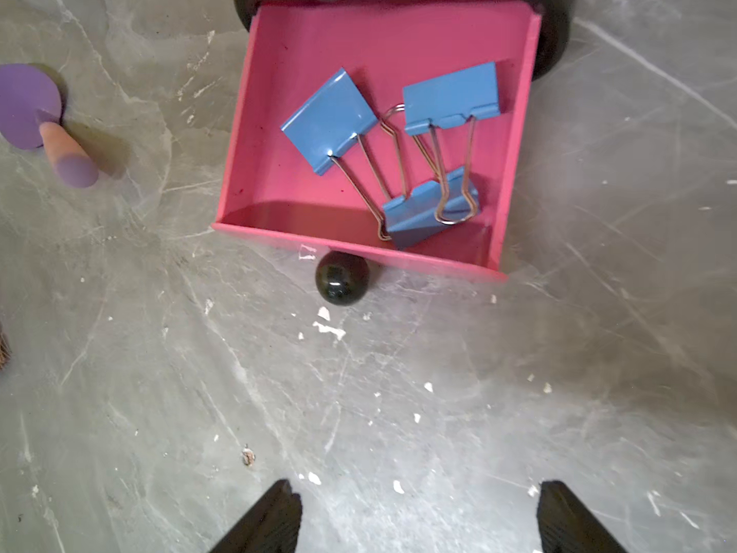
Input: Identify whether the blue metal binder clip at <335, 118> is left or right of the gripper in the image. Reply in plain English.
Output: Measured against the claw, the blue metal binder clip at <335, 118> lies left.
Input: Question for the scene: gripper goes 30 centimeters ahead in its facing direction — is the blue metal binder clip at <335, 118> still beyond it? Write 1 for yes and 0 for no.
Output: 0
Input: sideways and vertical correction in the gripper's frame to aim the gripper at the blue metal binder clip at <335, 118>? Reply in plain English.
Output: The sideways and vertical offset from the gripper's axis to the blue metal binder clip at <335, 118> is 4.9 centimeters to the left and 8.7 centimeters up.
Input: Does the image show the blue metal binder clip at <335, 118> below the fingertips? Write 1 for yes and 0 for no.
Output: 0.
